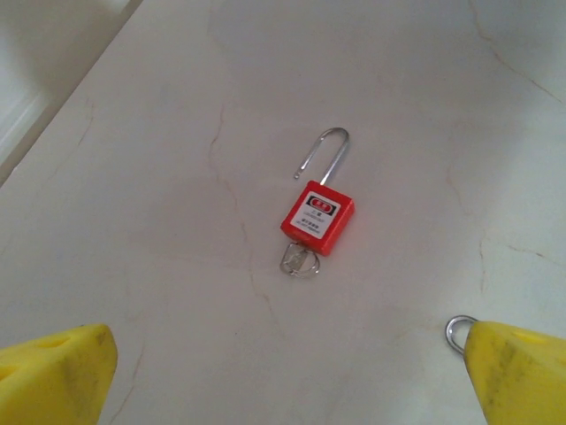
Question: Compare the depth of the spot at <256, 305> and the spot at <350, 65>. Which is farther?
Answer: spot at <350, 65>

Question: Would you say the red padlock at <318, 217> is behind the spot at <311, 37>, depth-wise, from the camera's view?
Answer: no

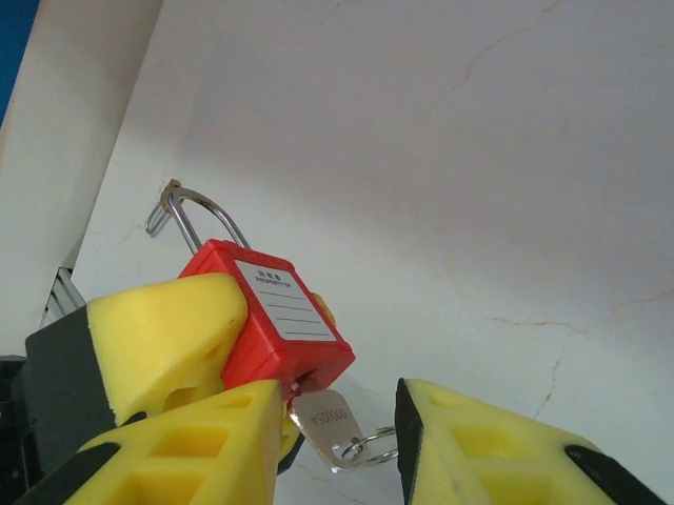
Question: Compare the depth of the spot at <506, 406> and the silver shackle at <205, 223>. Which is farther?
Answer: silver shackle at <205, 223>

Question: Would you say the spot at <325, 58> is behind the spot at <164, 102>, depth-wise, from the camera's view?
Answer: no

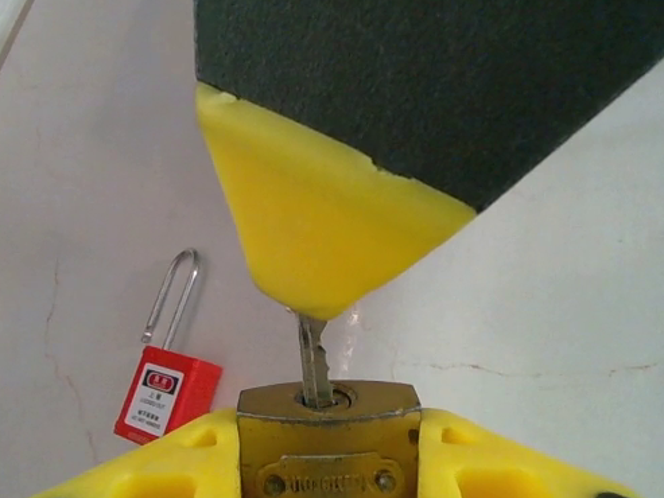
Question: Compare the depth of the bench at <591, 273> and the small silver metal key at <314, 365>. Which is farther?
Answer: bench

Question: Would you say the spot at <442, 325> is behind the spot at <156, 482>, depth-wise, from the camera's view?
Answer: yes

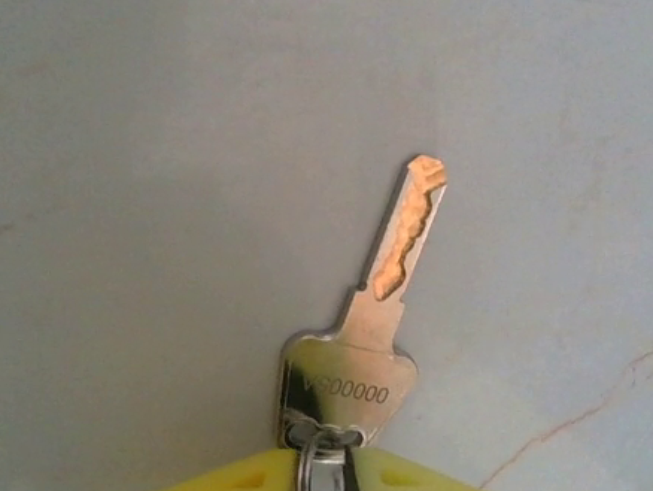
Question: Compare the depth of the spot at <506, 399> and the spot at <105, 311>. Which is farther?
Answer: spot at <506, 399>

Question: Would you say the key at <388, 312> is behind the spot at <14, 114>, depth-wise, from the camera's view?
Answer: yes

